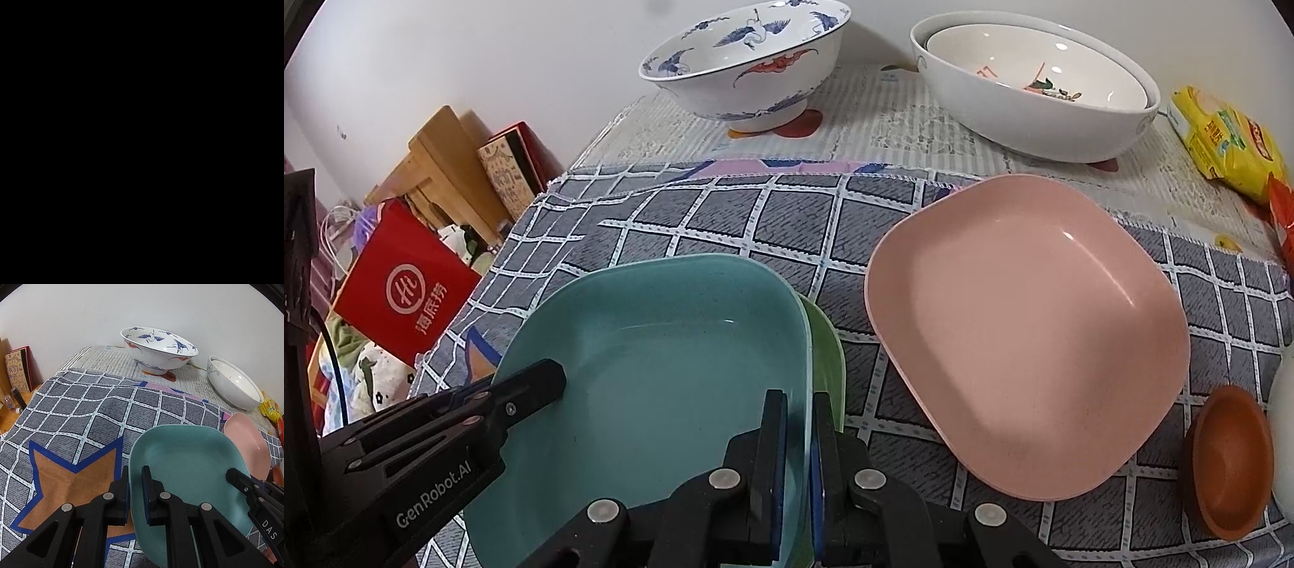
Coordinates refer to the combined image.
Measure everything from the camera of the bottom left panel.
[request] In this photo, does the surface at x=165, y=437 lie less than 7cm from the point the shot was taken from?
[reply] No.
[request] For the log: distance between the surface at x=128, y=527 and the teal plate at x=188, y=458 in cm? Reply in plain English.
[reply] Going straight from the surface at x=128, y=527 to the teal plate at x=188, y=458 covers 10.6cm.
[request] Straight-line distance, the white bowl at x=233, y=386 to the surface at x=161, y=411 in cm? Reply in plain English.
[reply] The estimated distance from the surface at x=161, y=411 to the white bowl at x=233, y=386 is 19.0cm.
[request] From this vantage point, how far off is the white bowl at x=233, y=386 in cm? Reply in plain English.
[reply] The white bowl at x=233, y=386 has a depth from the camera of 23.9cm.
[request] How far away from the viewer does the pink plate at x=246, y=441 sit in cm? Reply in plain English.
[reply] The pink plate at x=246, y=441 lies at roughly 22.5cm from the camera.
